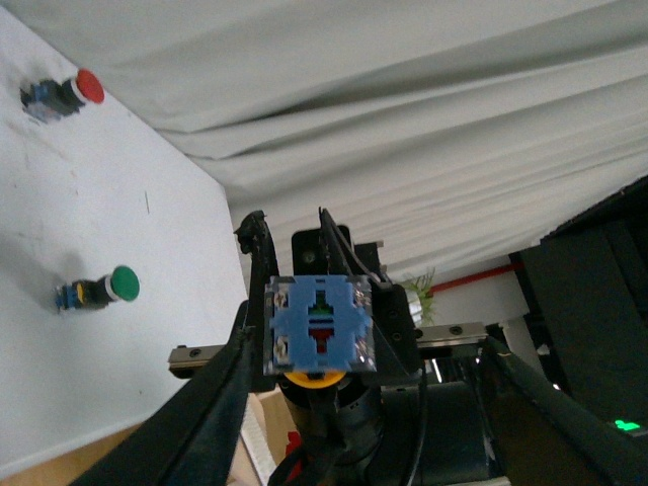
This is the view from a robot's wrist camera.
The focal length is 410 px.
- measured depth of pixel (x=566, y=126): 40 in
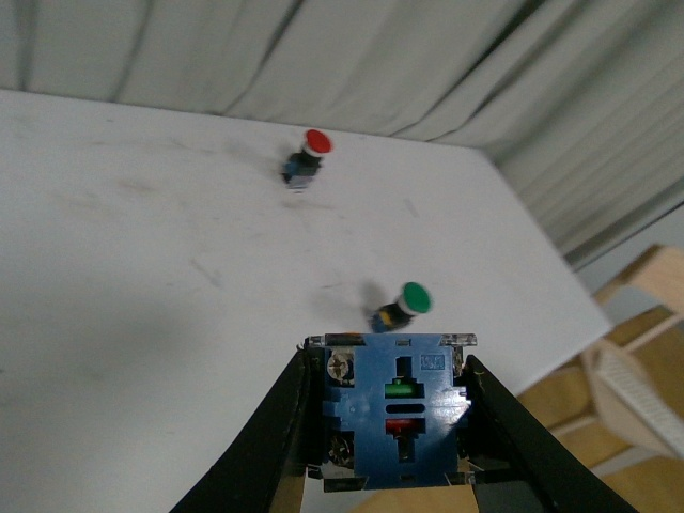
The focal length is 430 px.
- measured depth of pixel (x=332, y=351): 3 in
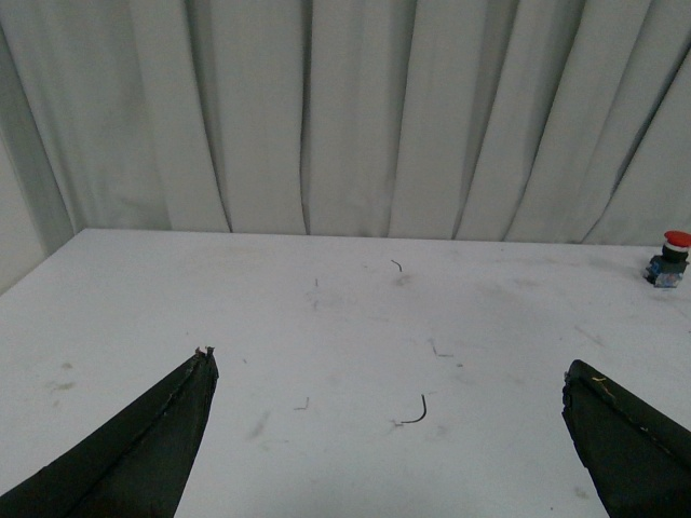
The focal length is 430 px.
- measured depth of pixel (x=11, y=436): 15 in
